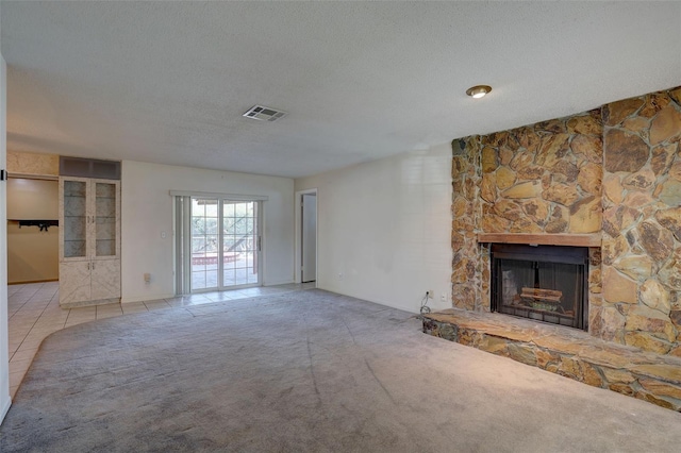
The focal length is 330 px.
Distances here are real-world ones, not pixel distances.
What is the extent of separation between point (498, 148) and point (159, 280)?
5.81m

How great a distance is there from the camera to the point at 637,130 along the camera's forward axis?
2936mm

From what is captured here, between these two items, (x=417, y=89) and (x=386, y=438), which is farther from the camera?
(x=417, y=89)

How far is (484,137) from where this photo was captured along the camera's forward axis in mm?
4195

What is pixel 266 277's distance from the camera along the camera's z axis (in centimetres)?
719

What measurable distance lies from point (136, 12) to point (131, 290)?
5140mm

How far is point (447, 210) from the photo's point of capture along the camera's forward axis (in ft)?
14.8

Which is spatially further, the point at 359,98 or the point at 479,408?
the point at 359,98

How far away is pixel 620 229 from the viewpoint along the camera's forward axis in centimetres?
304

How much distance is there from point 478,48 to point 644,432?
2617 mm

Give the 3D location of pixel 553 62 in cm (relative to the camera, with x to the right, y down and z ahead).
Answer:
(147, -114, 229)

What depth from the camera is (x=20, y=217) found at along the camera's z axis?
7383mm

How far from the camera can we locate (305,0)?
1664 millimetres

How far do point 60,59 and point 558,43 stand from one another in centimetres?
324

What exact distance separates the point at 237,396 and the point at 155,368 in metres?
1.00

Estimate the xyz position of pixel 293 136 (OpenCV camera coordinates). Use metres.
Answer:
(-0.59, -1.12, 4.12)

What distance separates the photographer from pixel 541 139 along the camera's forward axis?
3682 mm

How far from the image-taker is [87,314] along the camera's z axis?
15.9ft

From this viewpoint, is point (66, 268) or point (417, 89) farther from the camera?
point (66, 268)

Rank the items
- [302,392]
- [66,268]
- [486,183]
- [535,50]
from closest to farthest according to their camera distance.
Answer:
[535,50]
[302,392]
[486,183]
[66,268]

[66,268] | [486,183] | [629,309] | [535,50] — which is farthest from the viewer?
[66,268]

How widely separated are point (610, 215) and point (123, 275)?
675 centimetres

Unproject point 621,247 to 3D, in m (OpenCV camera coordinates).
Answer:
(2.58, 0.19, 3.03)
